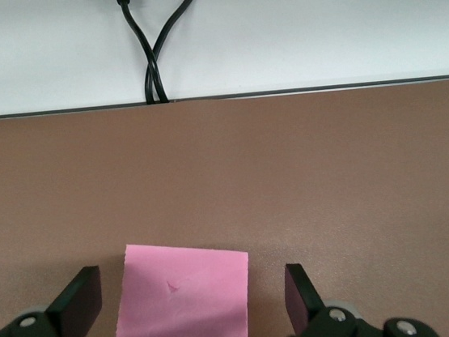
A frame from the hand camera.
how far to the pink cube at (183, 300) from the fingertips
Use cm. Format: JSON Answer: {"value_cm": 1.6}
